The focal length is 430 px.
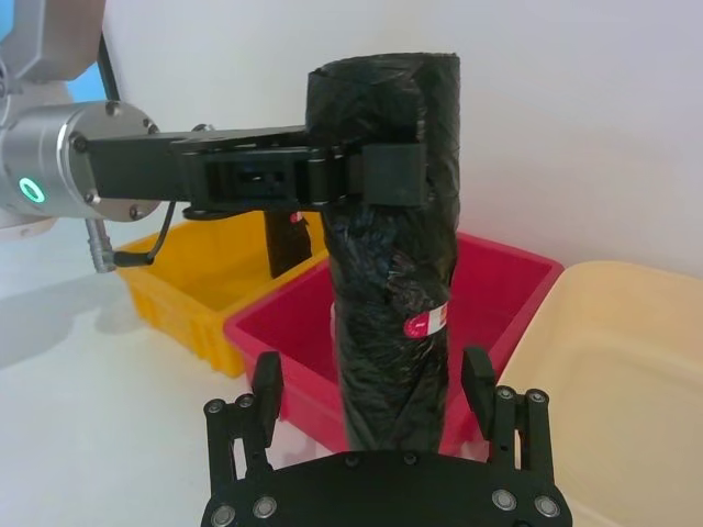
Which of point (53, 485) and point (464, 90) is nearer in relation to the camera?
point (53, 485)

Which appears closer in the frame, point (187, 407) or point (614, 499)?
point (614, 499)

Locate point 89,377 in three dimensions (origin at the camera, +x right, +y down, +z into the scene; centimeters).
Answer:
(-22.6, 9.9, 37.6)

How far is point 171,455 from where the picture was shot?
11.99 inches

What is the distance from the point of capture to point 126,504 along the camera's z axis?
0.917 feet

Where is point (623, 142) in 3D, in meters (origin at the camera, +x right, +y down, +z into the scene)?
(0.211, -0.093, 0.328)

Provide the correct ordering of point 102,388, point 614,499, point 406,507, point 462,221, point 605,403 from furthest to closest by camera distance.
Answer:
point 462,221, point 102,388, point 605,403, point 614,499, point 406,507

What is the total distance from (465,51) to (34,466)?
47.1 cm

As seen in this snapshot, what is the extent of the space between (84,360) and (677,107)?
0.519 m

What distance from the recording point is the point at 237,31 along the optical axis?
0.544 meters

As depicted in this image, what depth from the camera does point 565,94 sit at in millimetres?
339

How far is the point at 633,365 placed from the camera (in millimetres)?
318

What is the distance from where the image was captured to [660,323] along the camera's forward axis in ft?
1.063

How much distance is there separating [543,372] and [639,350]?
0.081 metres

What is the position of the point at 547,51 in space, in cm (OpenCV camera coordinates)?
(15.5, -16.5, 33.2)

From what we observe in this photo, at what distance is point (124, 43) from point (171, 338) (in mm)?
621

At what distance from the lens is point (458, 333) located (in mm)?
377

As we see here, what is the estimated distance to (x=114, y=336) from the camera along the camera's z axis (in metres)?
0.415

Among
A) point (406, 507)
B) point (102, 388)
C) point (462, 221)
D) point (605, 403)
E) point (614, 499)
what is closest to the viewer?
point (406, 507)

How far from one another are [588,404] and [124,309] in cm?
42.9

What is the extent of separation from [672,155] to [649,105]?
4.0cm

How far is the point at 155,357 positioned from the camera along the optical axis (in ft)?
1.264

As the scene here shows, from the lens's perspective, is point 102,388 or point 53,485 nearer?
point 53,485
